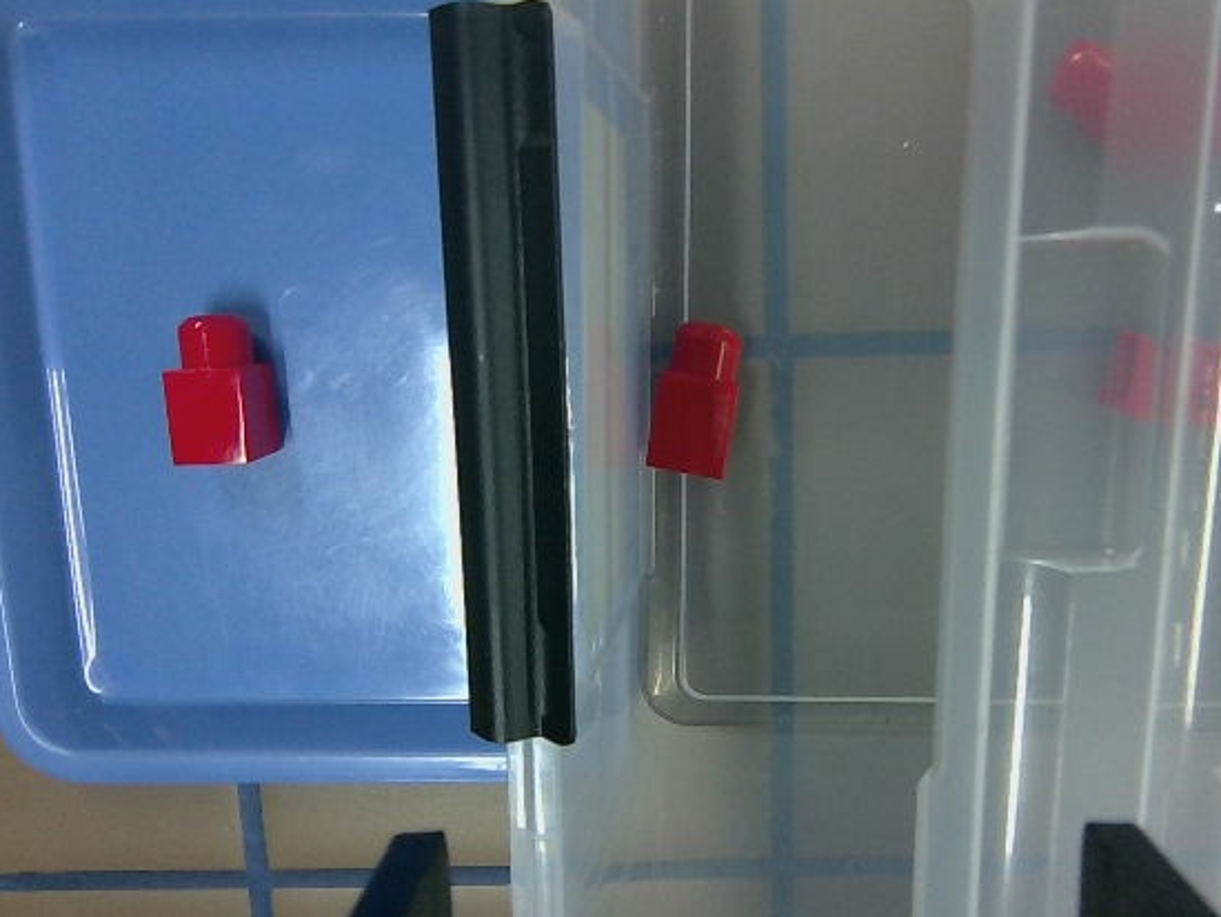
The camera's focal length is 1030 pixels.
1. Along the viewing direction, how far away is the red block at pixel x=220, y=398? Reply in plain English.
The red block at pixel x=220, y=398 has a depth from the camera of 394 millimeters.
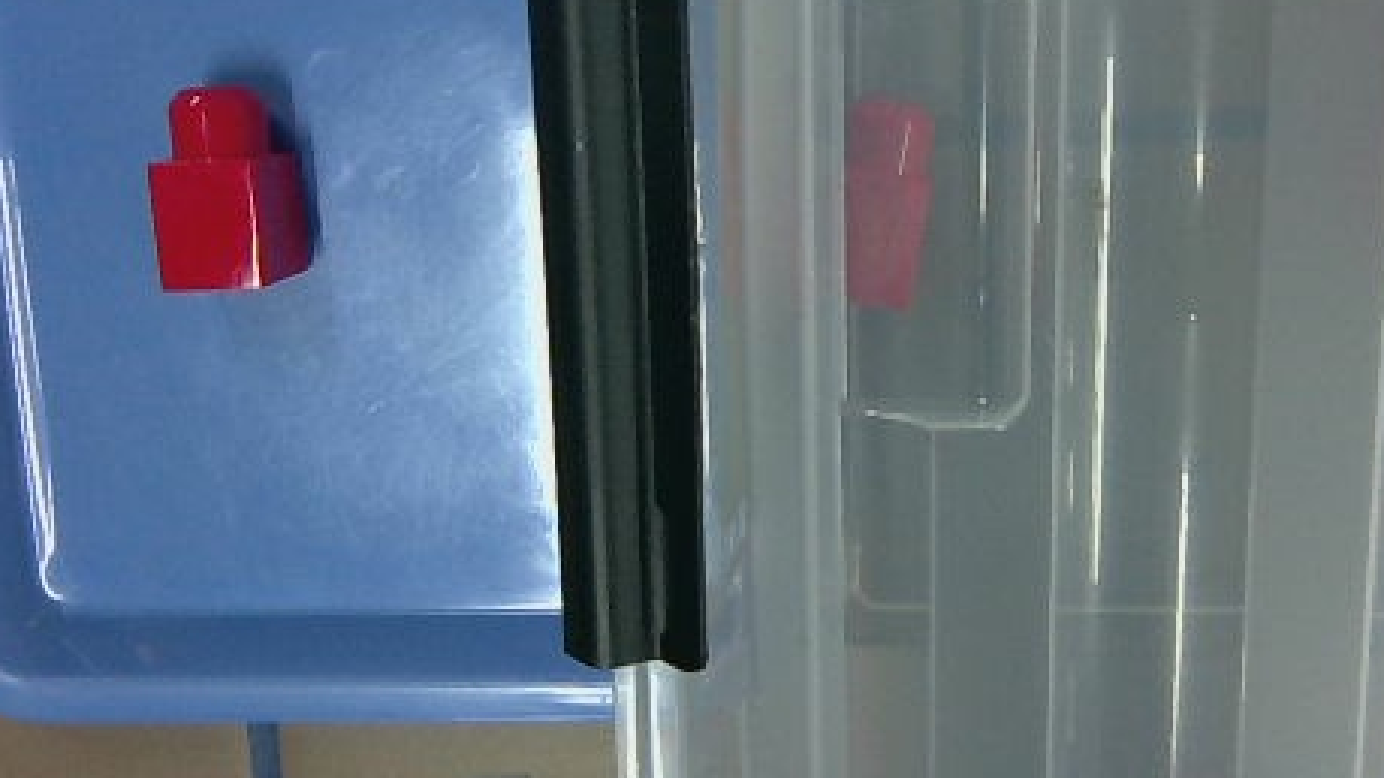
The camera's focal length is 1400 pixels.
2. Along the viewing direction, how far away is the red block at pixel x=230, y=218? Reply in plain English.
The red block at pixel x=230, y=218 has a depth from the camera of 395 millimeters.
